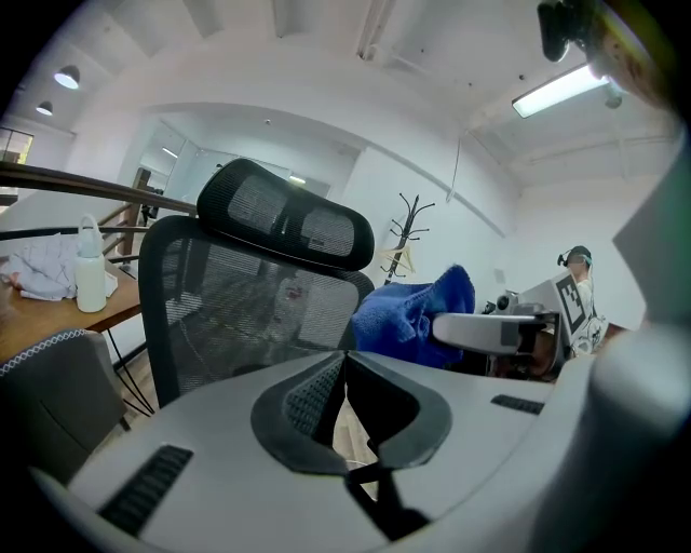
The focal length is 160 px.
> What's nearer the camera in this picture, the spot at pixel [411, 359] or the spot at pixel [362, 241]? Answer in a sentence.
The spot at pixel [411, 359] is closest.
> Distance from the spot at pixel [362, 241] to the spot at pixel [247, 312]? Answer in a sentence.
The distance is about 292mm.
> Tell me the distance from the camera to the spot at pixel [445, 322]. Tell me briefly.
116mm, roughly.
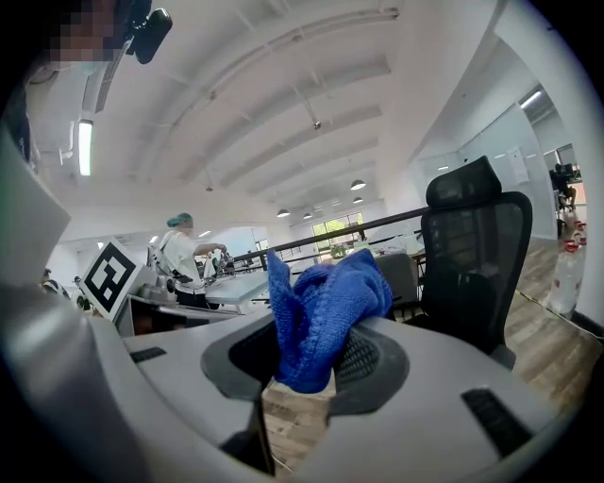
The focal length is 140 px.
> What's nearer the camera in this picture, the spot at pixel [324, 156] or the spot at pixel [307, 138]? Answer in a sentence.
The spot at pixel [307, 138] is closest.
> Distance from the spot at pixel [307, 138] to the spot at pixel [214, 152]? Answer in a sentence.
The distance is about 2438mm.
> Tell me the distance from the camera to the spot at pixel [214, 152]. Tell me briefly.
2801mm, roughly.
